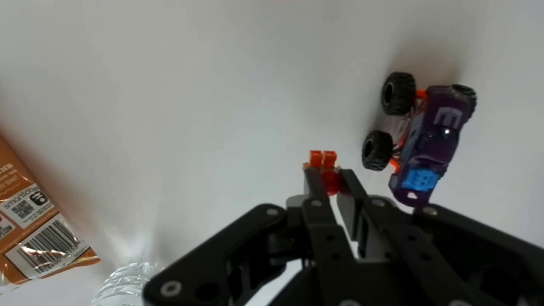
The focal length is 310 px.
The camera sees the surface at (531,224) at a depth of 25.2 cm.
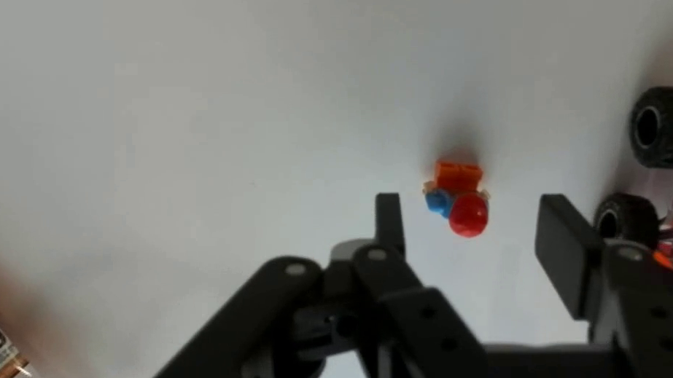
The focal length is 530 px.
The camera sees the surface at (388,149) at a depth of 18.9 cm.
